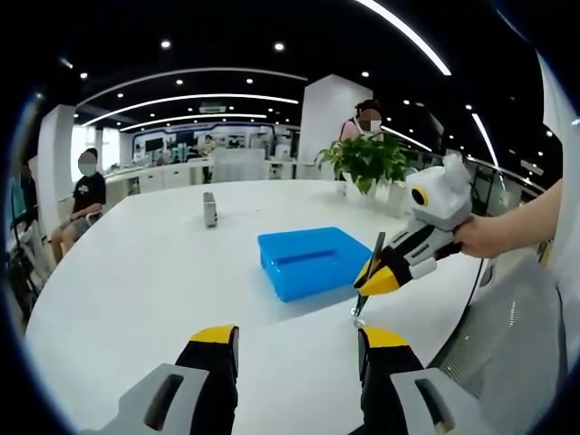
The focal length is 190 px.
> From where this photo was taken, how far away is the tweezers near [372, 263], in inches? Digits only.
8.6
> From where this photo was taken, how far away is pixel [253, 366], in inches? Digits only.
6.5
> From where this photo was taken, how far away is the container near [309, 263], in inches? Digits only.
13.9
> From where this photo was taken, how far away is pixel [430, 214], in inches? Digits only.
7.4
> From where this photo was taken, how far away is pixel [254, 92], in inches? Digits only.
137.6
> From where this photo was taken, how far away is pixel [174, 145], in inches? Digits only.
150.0
